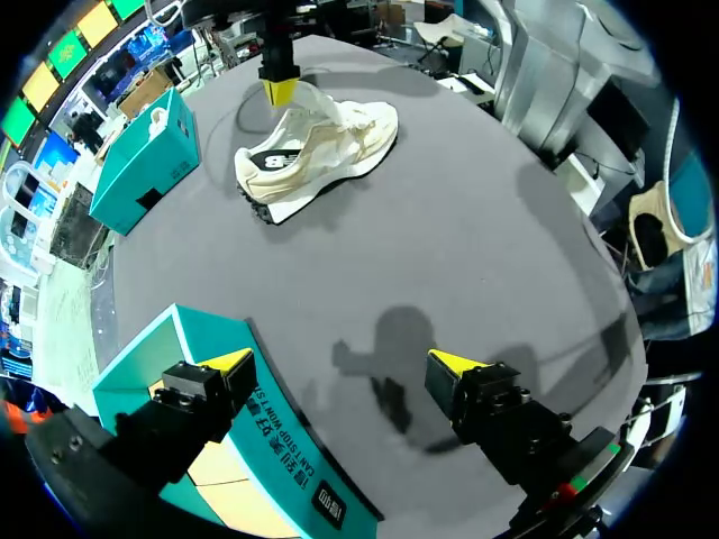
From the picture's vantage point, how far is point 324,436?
0.252 metres

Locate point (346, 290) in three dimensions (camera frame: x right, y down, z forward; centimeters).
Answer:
(-0.7, 2.8, 30.8)

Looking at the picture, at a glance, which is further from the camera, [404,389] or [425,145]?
[425,145]

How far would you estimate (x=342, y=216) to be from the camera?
1.119ft

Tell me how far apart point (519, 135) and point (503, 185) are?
1.630 ft

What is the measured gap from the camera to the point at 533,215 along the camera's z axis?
0.306 metres

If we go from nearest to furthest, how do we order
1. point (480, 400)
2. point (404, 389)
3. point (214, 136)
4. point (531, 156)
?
point (480, 400) → point (404, 389) → point (531, 156) → point (214, 136)

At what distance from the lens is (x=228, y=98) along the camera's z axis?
0.528m

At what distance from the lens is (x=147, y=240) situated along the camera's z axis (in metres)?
0.390

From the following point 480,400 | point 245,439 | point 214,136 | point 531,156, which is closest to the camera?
point 480,400

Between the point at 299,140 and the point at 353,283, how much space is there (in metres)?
0.240

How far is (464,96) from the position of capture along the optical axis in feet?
2.300

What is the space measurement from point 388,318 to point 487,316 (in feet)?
0.442

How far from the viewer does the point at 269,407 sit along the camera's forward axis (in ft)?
0.730

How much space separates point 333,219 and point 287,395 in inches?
10.05

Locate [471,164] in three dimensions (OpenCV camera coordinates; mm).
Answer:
(207, -181, 346)

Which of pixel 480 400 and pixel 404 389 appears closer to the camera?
pixel 480 400

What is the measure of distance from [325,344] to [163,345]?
0.193m

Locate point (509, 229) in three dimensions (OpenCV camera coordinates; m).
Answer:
(0.243, -0.060, 0.304)

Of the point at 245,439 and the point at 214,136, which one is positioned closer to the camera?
the point at 245,439

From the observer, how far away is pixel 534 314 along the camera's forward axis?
0.263 meters

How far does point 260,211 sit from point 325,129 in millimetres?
157

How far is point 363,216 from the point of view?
337mm
